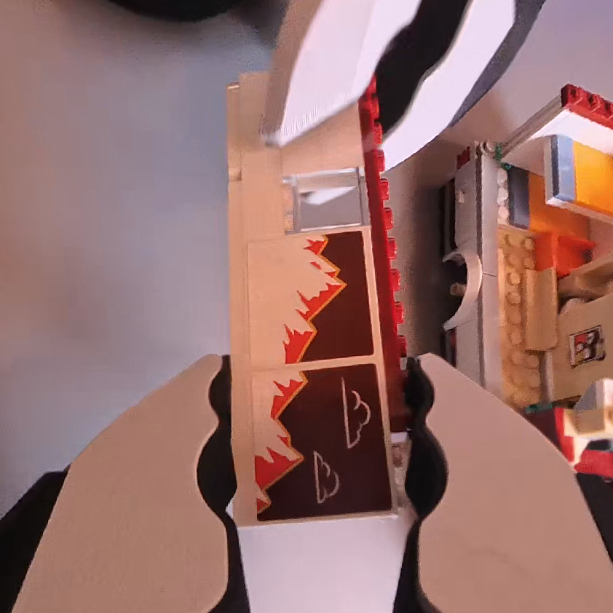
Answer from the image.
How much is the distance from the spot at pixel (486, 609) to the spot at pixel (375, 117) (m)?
Around 0.117 m.
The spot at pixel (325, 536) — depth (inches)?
Around 7.4 in.
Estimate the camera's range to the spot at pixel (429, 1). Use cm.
Around 17.3 cm.
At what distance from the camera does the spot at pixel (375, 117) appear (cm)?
Around 15.0 cm.
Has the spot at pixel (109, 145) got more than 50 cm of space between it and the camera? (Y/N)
N.
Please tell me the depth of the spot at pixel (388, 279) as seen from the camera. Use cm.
Around 13.0 cm.
